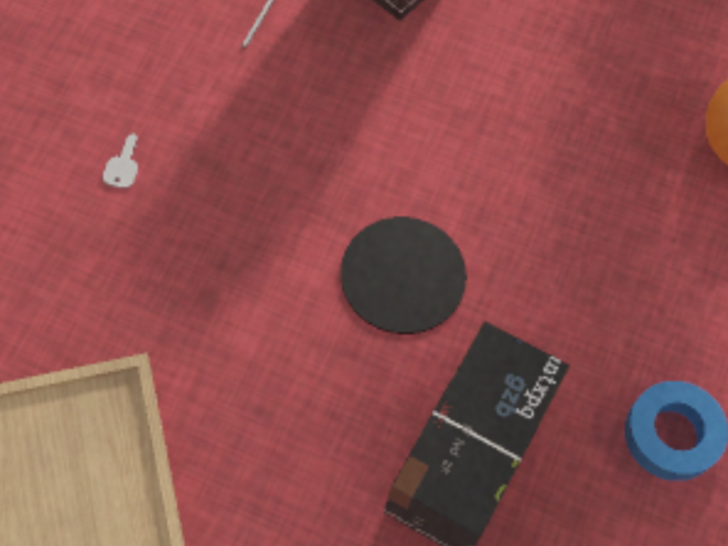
What depth does the camera see the box at 475,439 at? Measure in centimetres.
Answer:
Estimated at 81.1cm.
Range to pixel 121,180? Measure in centimetres.
Answer:
It's roughly 94.0cm from the lens.
What distance separates the box at 475,439 from pixel 99,441? Measure in centimetres.
Answer:
That's roughly 24.6cm.
Quick sanity check: pixel 650,6 more than 50cm out from the camera? Answer yes or no.
Answer:
Yes
